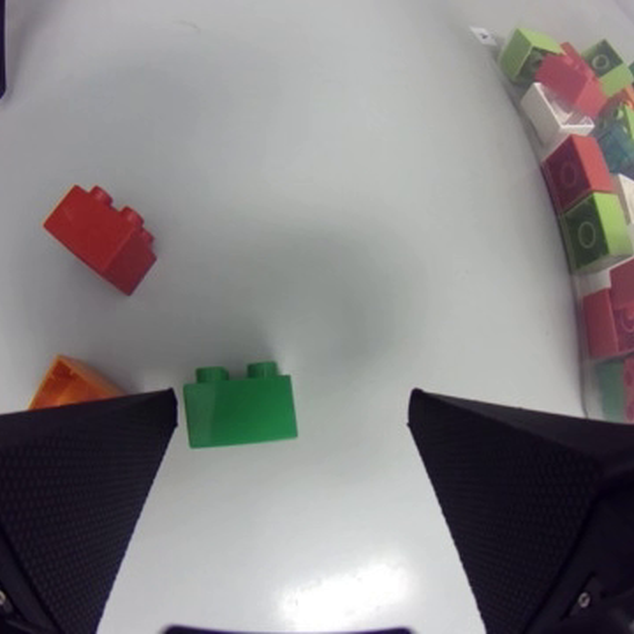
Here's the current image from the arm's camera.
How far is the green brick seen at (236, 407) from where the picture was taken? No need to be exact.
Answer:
The depth is 11 cm.
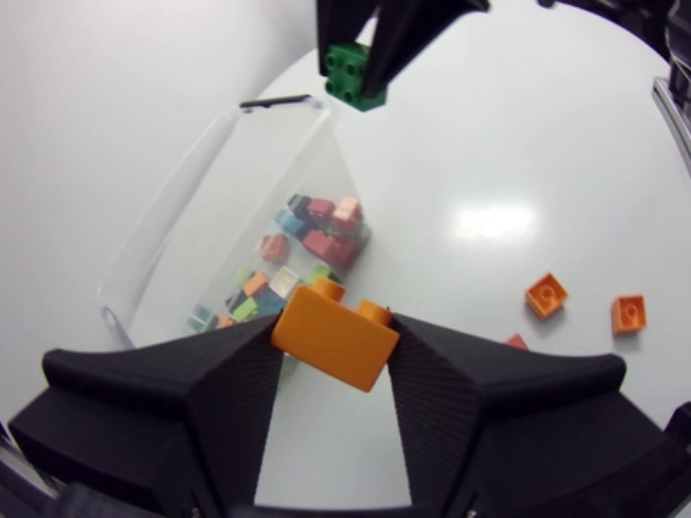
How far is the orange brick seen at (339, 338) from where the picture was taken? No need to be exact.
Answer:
The depth is 8 cm.
